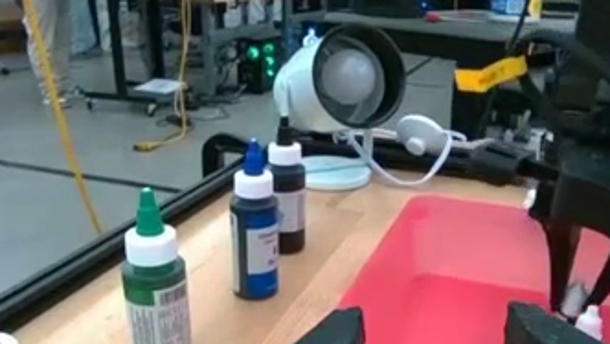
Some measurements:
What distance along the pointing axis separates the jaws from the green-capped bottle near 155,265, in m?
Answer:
0.194 m.
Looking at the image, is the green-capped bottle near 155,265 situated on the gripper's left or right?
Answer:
Left.
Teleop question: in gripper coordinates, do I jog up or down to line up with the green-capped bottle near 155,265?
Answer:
Down.
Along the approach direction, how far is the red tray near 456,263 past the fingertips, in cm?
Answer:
33.9 cm.
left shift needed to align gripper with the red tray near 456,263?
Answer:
No.
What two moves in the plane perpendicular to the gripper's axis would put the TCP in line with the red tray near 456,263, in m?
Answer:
0.054 m to the right and 0.142 m down.
